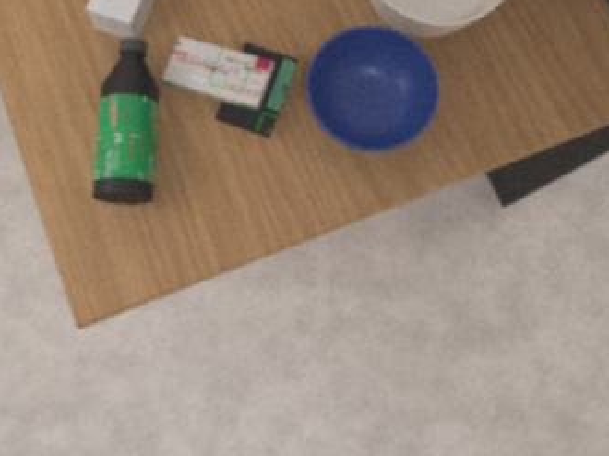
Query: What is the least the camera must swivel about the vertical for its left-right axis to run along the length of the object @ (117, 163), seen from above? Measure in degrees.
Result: around 89 deg
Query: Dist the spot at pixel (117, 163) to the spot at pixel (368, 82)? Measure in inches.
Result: around 11.3 inches
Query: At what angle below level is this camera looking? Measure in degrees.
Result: around 79 deg
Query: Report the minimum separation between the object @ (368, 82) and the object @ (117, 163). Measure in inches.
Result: around 6.1 inches
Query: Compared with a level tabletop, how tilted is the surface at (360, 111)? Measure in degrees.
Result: around 0 deg
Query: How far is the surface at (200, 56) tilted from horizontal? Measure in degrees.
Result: around 10 deg
